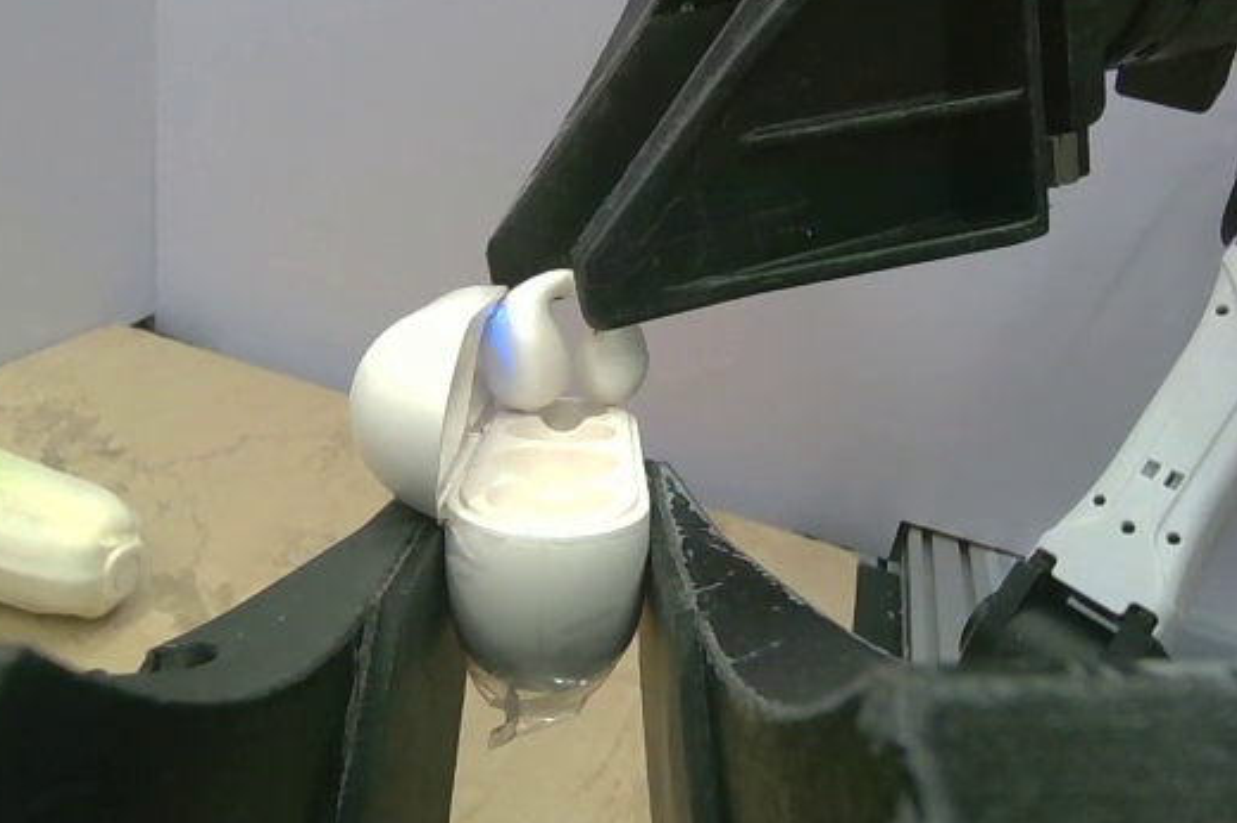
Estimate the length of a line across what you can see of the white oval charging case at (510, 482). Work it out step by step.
True size ≈ 3.2 cm
Edge pixels: (386, 487), (645, 478)
Size in the image = √((645 - 386)² + (487 - 478)²) = 259 px
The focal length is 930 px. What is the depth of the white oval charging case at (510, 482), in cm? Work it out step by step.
Depth = focal length · true size / size in the image = 930 · 3.2 / 259 = 11.5 cm
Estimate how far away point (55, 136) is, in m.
0.750
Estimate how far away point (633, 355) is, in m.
0.149
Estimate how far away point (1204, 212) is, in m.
0.632
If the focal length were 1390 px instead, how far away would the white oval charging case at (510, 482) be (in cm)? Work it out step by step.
Depth = focal length · true size / size in the image = 1390 · 3.2 / 259 = 17.2 cm
